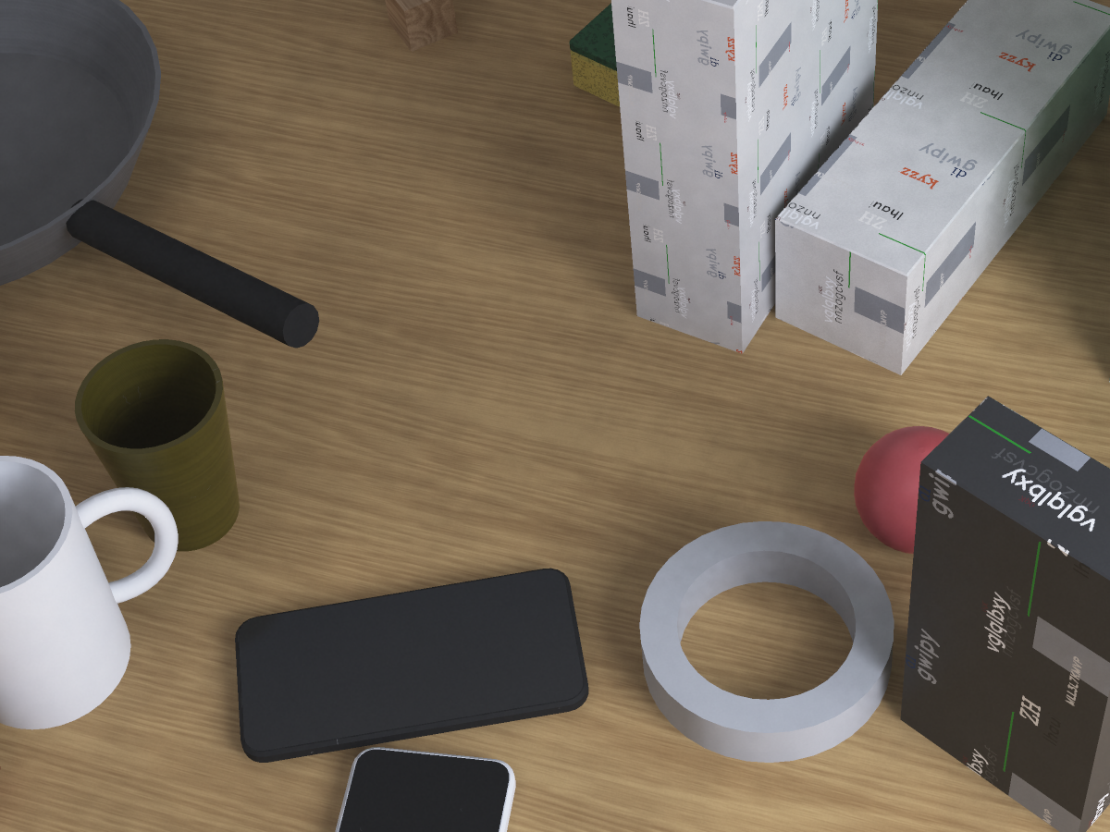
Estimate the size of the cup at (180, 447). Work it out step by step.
Real span: about 9.9 cm
Opposite edges: (119, 350), (231, 527)
Span in pixels = sqrt((231 - 119)^2 + (527 - 350)^2) = 209 px
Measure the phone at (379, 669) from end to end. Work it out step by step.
Real span: about 15.1 cm
Opposite edges: (237, 693), (579, 636)
Span in pixels = sqrt((579 - 237)^2 + (693 - 636)^2) = 347 px
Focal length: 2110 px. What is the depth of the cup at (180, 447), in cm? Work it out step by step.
Depth = focal length * real span / span in pixels = 2110 * 9.9 / 209 = 99.9 cm
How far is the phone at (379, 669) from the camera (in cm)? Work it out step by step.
Depth = focal length * real span / span in pixels = 2110 * 15.1 / 347 = 91.8 cm
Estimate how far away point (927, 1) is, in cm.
118.4
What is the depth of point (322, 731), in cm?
90.5
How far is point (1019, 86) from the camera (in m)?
1.031
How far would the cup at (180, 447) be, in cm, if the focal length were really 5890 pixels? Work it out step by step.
Depth = focal length * real span / span in pixels = 5890 * 9.9 / 209 = 279.0 cm
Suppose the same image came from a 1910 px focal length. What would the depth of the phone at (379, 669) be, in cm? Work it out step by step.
Depth = focal length * real span / span in pixels = 1910 * 15.1 / 347 = 83.1 cm
